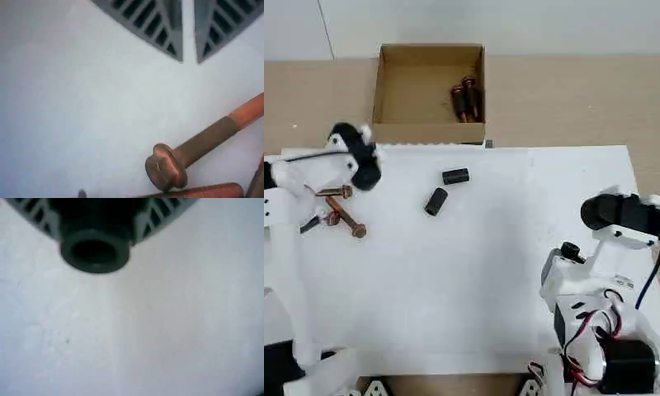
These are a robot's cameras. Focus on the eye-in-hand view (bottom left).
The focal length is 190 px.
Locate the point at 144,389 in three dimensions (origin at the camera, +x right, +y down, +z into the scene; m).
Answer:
(0.009, 0.108, 0.218)

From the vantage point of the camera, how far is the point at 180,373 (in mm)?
213

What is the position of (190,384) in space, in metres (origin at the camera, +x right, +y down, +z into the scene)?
(0.061, 0.097, 0.208)

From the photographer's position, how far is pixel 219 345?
211 millimetres

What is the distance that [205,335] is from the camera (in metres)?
0.217

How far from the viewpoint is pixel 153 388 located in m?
0.216

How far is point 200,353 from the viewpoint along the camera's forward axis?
0.702ft

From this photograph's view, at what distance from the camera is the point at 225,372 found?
0.668ft

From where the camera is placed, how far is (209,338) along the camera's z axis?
0.706 ft

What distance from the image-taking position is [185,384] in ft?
0.687

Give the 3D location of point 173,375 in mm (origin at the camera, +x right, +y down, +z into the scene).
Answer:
(43, 91, 214)

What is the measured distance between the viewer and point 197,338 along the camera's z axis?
0.716 feet
